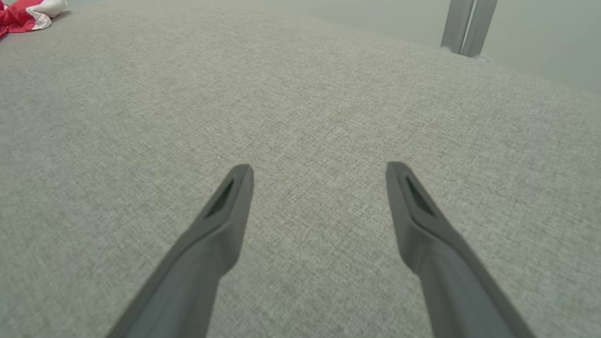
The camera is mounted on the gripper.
range to pixel (x=587, y=74) - 19.1 inches.
range to pixel (x=214, y=103) - 8.9 inches.
range to pixel (x=169, y=155) - 7.4 inches.
range to pixel (x=277, y=316) - 4.9 inches.
range to pixel (x=195, y=9) - 15.9 inches.
range to pixel (x=35, y=331) - 5.0 inches.
distance from camera to pixel (x=257, y=261) - 5.5 inches.
direct distance pixel (x=214, y=103)–pixel (x=169, y=155) - 2.2 inches.
